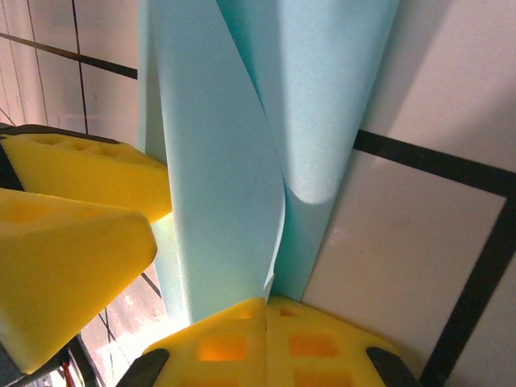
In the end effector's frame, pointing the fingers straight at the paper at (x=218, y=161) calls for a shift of 1.3 cm left and 4.2 cm up.
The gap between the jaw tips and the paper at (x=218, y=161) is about 4.6 cm.
